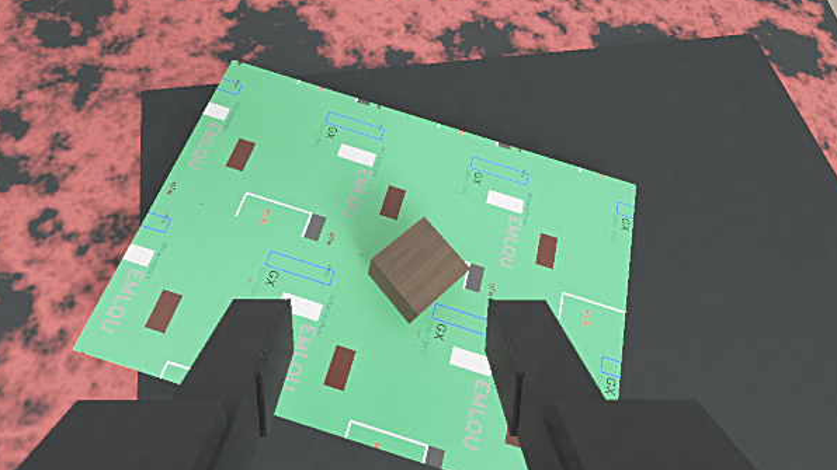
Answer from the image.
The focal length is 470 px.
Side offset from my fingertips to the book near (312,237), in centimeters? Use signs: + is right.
-3.1
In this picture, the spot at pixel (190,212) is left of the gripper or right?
left
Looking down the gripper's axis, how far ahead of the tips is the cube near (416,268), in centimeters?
5.1
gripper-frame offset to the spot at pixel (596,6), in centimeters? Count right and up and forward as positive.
12.1, 8.4, 19.8
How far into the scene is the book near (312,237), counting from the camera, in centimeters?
18.6
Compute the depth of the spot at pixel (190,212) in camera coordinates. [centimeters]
18.5
